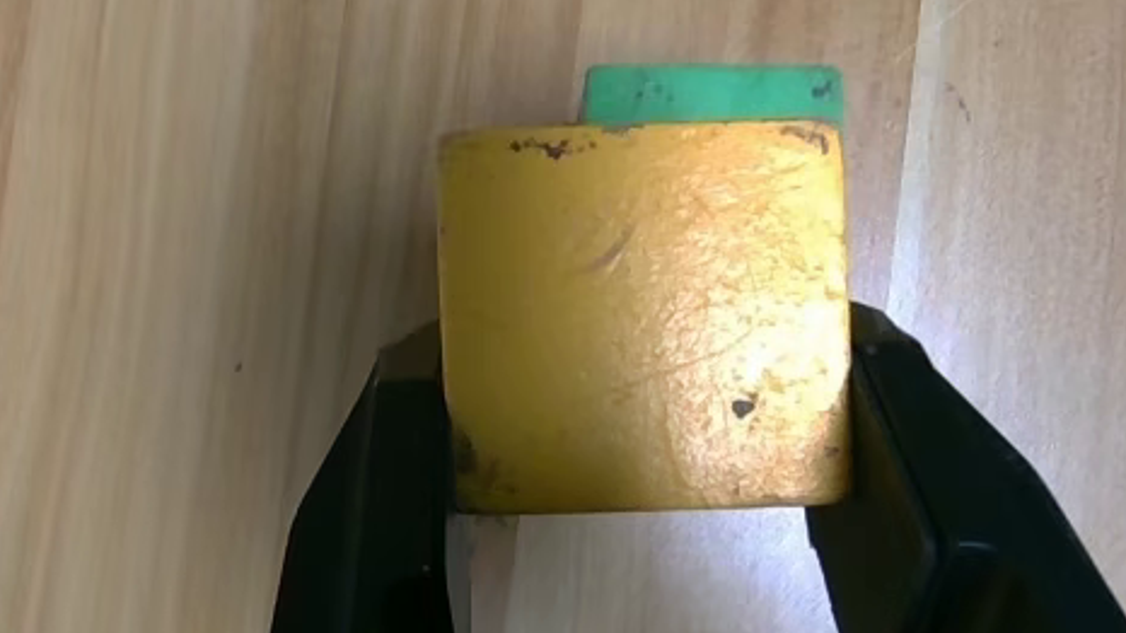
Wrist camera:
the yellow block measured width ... 4 cm
